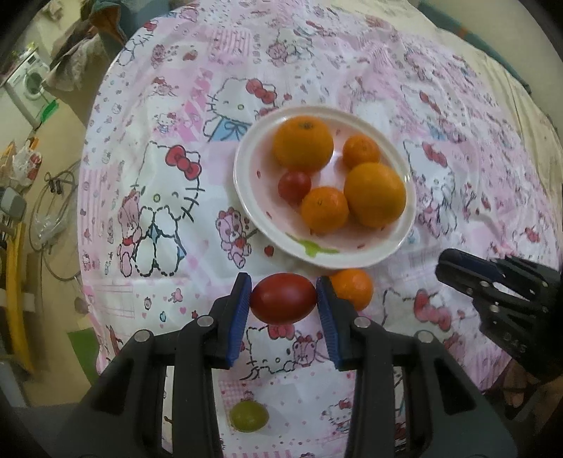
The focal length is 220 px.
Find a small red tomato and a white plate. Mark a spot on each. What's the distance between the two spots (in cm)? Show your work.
Small red tomato: at (294, 185), depth ~ 19.8 cm
White plate: at (246, 197), depth ~ 18.9 cm
Difference in the image plane ~ 4.4 cm
Depth difference = 19.8 - 18.9 = 0.9 cm
Distance = sqrt(difference in the image plane**2 + depth difference**2) = sqrt(4.4**2 + 0.9**2) = 4.5 cm
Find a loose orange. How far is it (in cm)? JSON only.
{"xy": [354, 288], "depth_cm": 16.1}
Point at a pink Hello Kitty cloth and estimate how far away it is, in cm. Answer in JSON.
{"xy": [169, 169], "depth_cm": 18.3}
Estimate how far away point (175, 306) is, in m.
0.153
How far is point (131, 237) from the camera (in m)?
0.168
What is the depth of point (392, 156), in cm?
23.2
